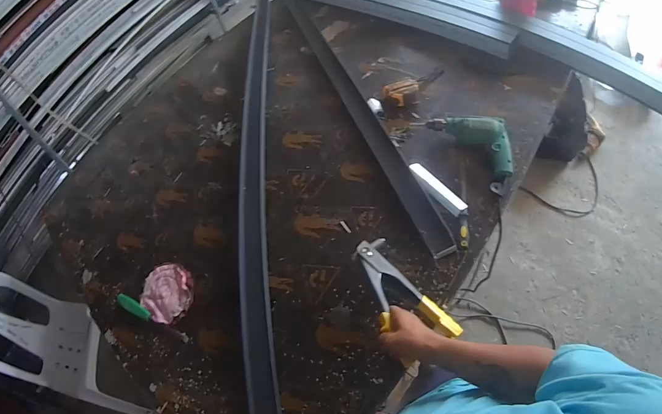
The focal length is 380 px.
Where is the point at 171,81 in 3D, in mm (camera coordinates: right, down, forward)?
(-606, -450, 1267)

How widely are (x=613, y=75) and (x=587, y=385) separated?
100.3 cm

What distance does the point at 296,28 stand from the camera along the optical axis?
1239 millimetres

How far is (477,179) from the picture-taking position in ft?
2.586

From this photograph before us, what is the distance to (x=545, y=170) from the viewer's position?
156.4 centimetres

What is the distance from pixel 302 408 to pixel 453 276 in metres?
0.384

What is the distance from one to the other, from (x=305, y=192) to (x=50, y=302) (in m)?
1.267

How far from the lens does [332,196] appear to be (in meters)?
0.851

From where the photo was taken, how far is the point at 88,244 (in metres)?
0.915

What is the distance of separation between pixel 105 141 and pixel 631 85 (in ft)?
5.862

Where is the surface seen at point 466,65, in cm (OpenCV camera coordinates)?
(38.8, -40.9, 99.4)

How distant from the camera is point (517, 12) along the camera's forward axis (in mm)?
987

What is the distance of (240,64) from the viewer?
47.93 inches

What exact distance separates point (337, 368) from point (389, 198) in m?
0.372

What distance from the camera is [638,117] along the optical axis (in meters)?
1.573

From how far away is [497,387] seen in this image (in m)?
0.415

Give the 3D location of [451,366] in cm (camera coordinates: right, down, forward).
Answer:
(15.9, 22.3, 47.2)

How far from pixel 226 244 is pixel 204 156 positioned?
30.9cm
